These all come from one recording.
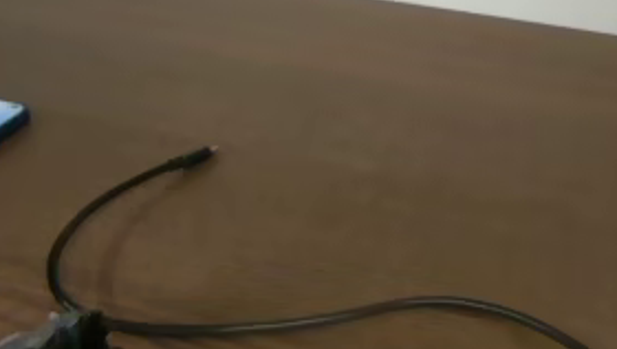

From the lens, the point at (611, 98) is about forty-nine centimetres away.
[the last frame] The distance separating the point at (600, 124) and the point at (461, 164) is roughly eleven centimetres.
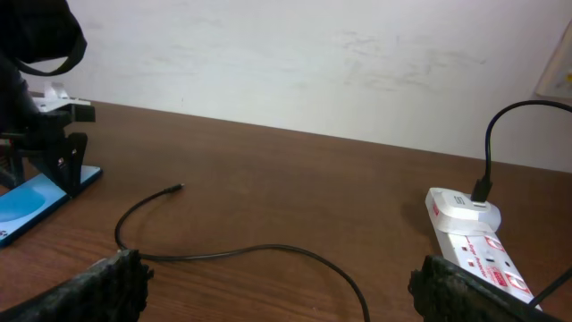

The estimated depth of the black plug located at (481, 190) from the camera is thirty-four centimetres.
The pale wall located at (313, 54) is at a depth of fifty-six centimetres.
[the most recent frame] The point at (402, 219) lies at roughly forty centimetres from the camera.
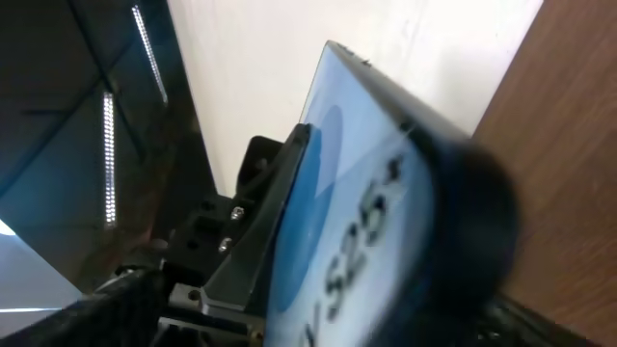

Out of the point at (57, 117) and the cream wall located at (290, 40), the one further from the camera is the point at (57, 117).
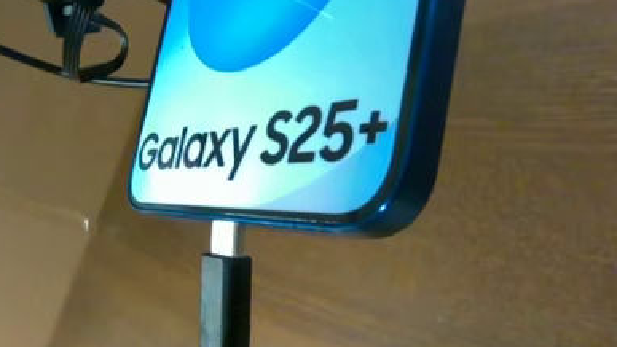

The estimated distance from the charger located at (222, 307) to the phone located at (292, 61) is five centimetres.
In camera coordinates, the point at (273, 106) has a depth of eight centimetres.
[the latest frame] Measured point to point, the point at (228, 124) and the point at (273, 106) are one centimetre apart.
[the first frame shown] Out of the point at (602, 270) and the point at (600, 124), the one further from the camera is the point at (600, 124).
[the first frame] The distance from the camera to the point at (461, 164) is forty-three centimetres.
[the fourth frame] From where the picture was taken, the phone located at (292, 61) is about eight centimetres away.
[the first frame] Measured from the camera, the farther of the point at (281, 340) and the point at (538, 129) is the point at (538, 129).
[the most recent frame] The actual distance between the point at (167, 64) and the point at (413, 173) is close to six centimetres.
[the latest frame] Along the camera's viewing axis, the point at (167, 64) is eleven centimetres out.
